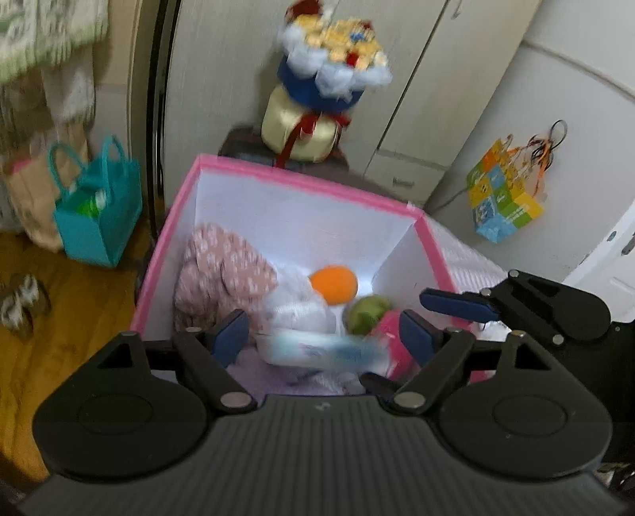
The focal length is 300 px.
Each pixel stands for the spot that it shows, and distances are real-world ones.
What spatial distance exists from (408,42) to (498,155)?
0.433m

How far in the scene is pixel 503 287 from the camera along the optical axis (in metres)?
0.167

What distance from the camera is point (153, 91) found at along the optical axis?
48.9 cm

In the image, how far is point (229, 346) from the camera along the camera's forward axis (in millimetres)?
110

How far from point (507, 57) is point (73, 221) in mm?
1422

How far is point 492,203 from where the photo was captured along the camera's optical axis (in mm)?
733

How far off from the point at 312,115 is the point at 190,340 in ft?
2.077

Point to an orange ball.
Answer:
(333, 284)

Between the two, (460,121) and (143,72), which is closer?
(143,72)

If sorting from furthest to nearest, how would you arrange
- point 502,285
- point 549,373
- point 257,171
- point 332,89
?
point 332,89 → point 257,171 → point 502,285 → point 549,373

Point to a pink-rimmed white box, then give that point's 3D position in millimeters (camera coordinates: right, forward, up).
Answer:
(302, 183), at (-15, 231, 49)

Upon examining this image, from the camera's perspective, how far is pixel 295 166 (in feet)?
2.304

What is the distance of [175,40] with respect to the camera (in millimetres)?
572

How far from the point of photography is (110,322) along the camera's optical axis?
2.420ft

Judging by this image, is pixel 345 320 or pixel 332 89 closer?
pixel 345 320

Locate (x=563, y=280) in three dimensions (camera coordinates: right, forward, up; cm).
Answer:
(63.3, 57.6, -9.3)

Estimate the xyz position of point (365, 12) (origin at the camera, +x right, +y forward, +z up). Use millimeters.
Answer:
(121, 611, 626)

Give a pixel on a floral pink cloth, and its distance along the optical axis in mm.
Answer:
[222, 266], 204 mm

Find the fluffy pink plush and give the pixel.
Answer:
(391,337)

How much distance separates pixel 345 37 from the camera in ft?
1.580

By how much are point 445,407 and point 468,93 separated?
1075 millimetres

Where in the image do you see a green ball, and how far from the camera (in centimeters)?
[367, 312], 26.2 centimeters

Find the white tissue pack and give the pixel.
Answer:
(322, 349)
